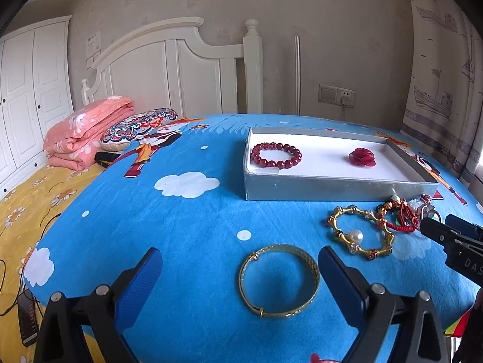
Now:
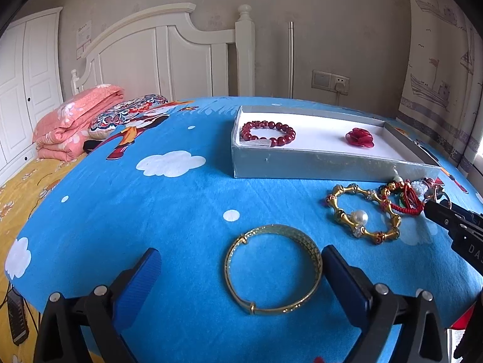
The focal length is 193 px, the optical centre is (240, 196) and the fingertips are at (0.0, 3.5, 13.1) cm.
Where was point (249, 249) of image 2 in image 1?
[259, 265]
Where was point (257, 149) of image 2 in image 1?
[266, 176]
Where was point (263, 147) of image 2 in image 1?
[272, 174]
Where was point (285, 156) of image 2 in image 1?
[291, 181]
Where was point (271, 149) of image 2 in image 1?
[279, 175]
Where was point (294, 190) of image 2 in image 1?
[299, 212]
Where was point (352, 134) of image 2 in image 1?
[354, 154]
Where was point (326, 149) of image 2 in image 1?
[328, 174]
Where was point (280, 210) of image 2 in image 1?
[286, 230]
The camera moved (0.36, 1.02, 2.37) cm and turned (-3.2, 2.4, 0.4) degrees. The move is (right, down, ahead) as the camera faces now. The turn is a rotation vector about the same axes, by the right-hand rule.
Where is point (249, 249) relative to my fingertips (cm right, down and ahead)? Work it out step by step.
Match in image 1: (259, 265)
Lens distortion: small
With the camera's turn undone = (259, 265) rotated by (3.2, -2.4, -0.4) degrees = (251, 253)
Disparity in y = 253 − 249 = 4 px, too small to triangulate
Depth ≈ 12.3 cm
Right of the camera = (x − centre x) × depth ÷ focal length = (249 − 240) × 12.3 ÷ 193 = 0.6 cm
Down from the camera = (y − centre y) × depth ÷ focal length = (249 − 196) × 12.3 ÷ 193 = 3.4 cm
Offset = (right, down, depth) − fingertips = (0.6, 3.4, 12.3) − (0.0, 3.5, 13.1) = (0.6, -0.1, -0.8) cm
Between the fingers? yes
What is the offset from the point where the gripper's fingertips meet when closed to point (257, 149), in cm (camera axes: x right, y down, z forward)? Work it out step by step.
Match in image 1: (266, 176)
Lens distortion: small
With the camera's turn undone = (266, 176) rotated by (3.2, -2.4, -0.4) degrees = (258, 165)
Disparity in y = 165 − 149 = 16 px
Pixels from centre = 165 − 196 = -31 px
Depth = (focal length × move down − pixels from centre × move ahead) ÷ disparity = (193 × 1.02 − (-31) × 2.37) ÷ 16 = (196.86 − (-73.47)) ÷ 16 = 270.33 ÷ 16 = 16.9 cm
Right of the camera = (x − centre x) × depth ÷ focal length = (257 − 240) × 16.9 ÷ 193 = 1.5 cm
Down from the camera = (y − centre y) × depth ÷ focal length = (149 − 196) × 16.9 ÷ 193 = -4.1 cm
Offset = (right, down, depth) − fingertips = (1.5, -4.1, 16.9) − (0.0, 3.5, 13.1) = (1.5, -7.6, 3.8) cm
Between the fingers? no
